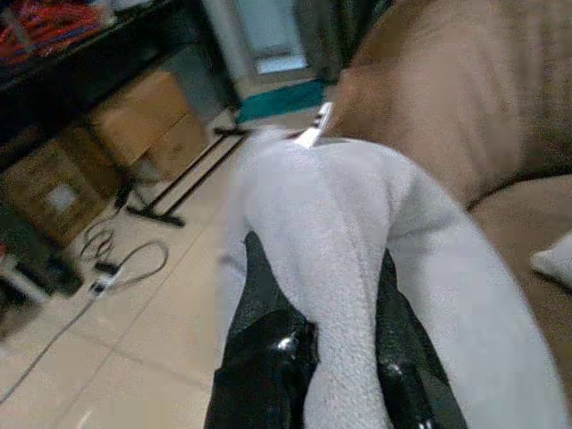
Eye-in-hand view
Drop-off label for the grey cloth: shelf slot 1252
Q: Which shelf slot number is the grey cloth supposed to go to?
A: The grey cloth should go to shelf slot 1252.
Q: Along the viewing direction, how far away is the spot at pixel (411, 123) (millimeters)?
A: about 500 millimetres
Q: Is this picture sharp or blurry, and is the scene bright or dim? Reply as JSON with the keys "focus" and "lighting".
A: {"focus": "blurry", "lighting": "dim"}
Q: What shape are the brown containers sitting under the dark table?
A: They are boxy, with flat sides and straight edges.
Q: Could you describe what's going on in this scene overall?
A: A black gripper is holding a light grey cloth in front of a brown upholstered seat. To the left, cardboard boxes sit under a dark table, and a cable lies on the shiny tiled floor. A green mat can be seen further back.
Q: If I'm looking through this camera, how far away is the spot at (357, 269) (millimeters)?
A: about 59 millimetres
